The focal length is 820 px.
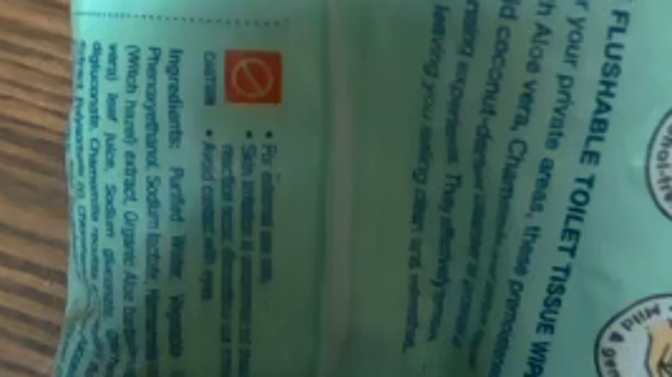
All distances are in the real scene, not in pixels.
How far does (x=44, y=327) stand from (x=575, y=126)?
78 mm

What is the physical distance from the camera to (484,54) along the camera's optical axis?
0.07 meters

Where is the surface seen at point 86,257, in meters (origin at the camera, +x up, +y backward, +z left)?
(-0.007, -0.084, 0.026)

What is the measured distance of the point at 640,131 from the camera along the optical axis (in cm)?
7.5

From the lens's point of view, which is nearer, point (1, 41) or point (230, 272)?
point (230, 272)

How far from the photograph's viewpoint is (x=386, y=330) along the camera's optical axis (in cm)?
8.5

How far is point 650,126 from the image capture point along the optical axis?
0.07 meters

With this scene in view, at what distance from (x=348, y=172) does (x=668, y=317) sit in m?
0.03

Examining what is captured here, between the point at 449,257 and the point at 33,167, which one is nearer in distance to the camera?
the point at 449,257

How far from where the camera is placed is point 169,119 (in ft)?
0.26

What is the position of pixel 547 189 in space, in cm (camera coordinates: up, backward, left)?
(0.0, -7.8, -2.0)

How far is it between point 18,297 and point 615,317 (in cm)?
7.9

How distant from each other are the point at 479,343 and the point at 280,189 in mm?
26

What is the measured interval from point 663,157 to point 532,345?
0.073ft

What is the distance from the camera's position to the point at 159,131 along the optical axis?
0.08 metres

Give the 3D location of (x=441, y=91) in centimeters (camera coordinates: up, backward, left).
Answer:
(0.9, -7.7, -1.0)

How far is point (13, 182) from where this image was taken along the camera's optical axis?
0.369 ft

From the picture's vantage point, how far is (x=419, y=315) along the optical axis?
0.278ft

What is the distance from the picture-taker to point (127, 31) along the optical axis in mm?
76

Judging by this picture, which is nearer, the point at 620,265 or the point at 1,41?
the point at 620,265
